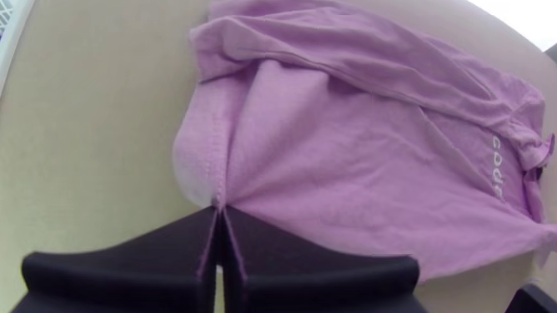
straight-line distance the shirt seen at column 354, row 167 to the point at column 22, row 226 ... 29.2 centimeters
the shirt seen at column 354, row 167 depth ... 23.1 centimeters
less depth (the point at column 437, row 152 vs the point at column 396, row 5) ... the point at column 437, row 152
camera depth of the point at column 83, row 55 ... 21.7 centimeters
the point at column 41, row 117 distance from lens ... 19.5 centimeters
depth to the point at column 22, row 226 ... 17.2 centimeters
the point at column 91, row 131 depth ... 20.6 centimeters
camera-to-point at column 125, row 127 distance ... 21.5 centimeters
